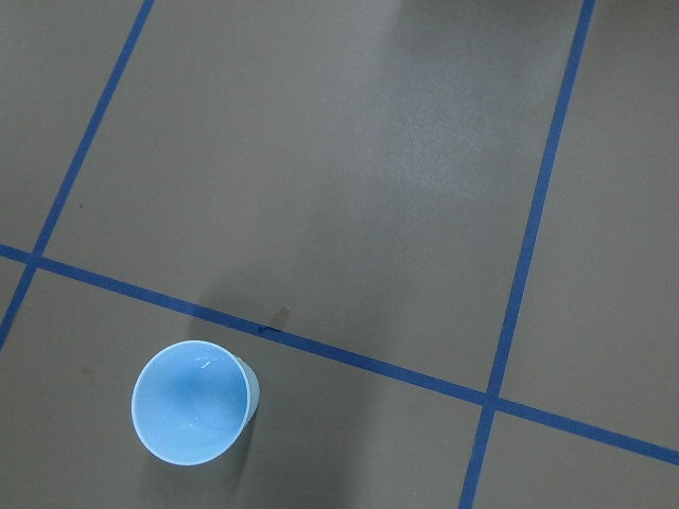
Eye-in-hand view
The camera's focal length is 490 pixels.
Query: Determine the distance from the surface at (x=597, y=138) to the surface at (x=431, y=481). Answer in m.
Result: 0.314 m
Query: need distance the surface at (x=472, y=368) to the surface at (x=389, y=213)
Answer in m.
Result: 0.141 m
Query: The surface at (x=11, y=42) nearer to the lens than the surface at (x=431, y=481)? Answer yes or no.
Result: no
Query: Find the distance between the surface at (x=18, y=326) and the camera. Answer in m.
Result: 0.409 m
